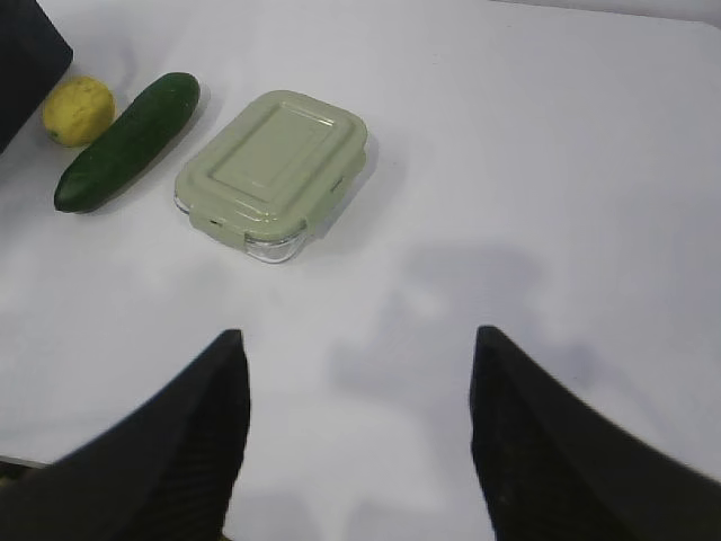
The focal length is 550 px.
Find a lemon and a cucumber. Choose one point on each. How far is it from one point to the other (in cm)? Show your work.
Lemon: pixel (79, 112), depth ≈ 46.5 cm
Cucumber: pixel (159, 113), depth ≈ 46.6 cm
Difference in the image plane ≈ 6.6 cm
Depth difference = 46.6 - 46.5 = 0.1 cm
Distance = √(difference in the image plane² + depth difference²) = √(6.6² + 0.1²) = 6.6 cm
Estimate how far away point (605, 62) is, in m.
0.586
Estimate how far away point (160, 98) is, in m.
0.472
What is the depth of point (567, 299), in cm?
41.3
